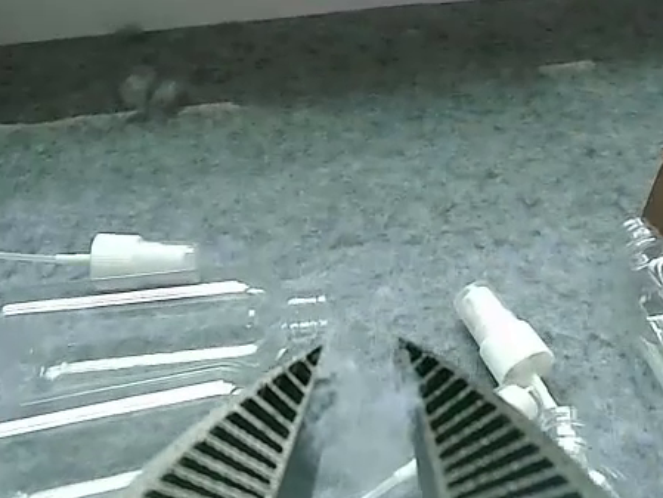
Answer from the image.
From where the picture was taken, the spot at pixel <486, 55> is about 16 inches away.
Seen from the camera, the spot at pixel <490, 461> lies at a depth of 4 inches.
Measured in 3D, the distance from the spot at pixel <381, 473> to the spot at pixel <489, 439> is 6 inches.
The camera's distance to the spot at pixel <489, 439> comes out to 4 inches.
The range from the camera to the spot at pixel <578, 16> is 17 inches.
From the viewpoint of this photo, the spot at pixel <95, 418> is 10 inches away.
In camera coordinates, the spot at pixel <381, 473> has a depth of 9 inches.
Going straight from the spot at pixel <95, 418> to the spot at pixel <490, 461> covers 8 inches.
